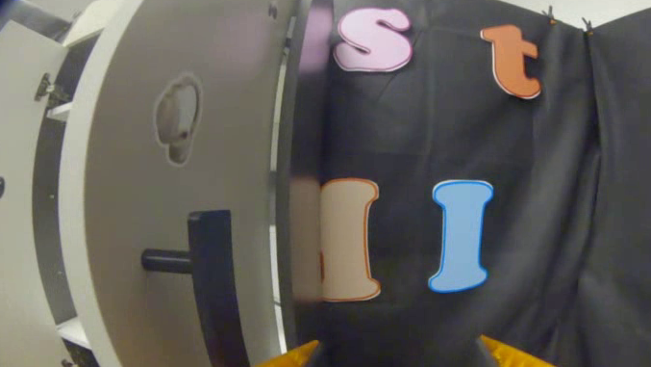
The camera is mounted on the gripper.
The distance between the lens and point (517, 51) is 69.4 cm.
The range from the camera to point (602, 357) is 45.3 cm.
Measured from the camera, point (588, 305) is 57.3 cm away.
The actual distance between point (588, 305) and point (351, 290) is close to 70.2 cm.
